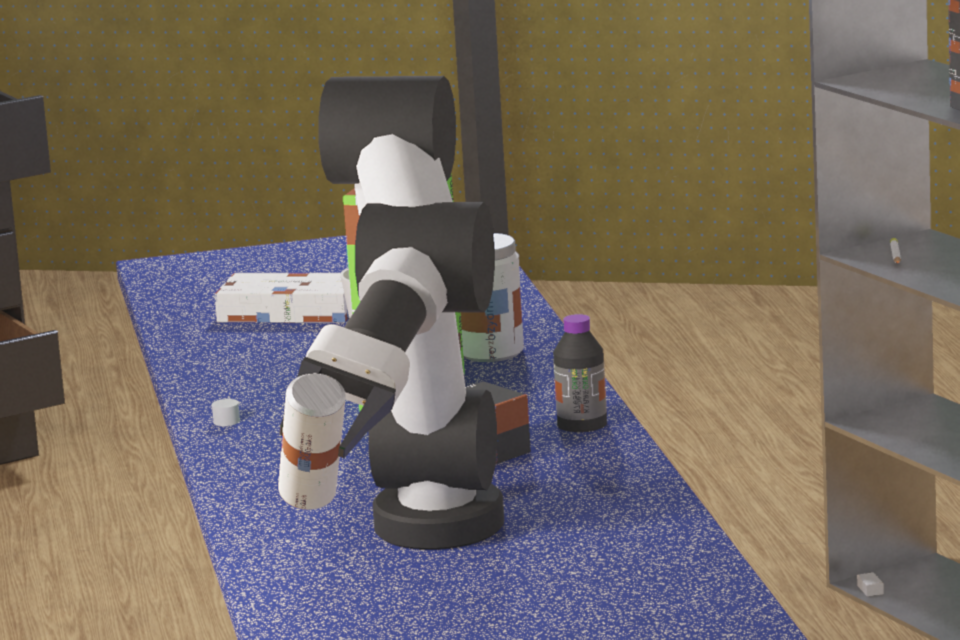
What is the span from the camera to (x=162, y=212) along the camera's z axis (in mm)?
6647

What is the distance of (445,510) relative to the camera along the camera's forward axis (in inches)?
134.75

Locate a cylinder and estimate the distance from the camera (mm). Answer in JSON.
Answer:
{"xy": [225, 412], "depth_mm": 3828}

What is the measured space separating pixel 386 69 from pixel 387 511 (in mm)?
3074

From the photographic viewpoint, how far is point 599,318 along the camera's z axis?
621.3cm

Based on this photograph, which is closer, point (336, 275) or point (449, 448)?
point (449, 448)

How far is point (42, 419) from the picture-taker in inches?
229.84

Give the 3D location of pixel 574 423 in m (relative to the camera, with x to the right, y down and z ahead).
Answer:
(0.108, 0.119, 3.734)

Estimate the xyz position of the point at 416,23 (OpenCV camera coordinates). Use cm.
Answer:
(-12.4, -58.1, 637.7)

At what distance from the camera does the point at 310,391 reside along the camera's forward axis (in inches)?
115.10

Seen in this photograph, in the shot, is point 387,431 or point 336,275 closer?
point 387,431

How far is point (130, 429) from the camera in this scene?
18.885 feet

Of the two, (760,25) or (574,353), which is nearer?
(574,353)

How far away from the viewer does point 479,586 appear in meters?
3.31

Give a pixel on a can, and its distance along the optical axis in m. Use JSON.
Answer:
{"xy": [311, 441], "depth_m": 2.931}

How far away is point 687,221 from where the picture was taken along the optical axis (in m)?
6.36

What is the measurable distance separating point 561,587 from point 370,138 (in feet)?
1.63

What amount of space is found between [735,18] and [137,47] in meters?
1.23

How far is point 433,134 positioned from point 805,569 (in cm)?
192.3
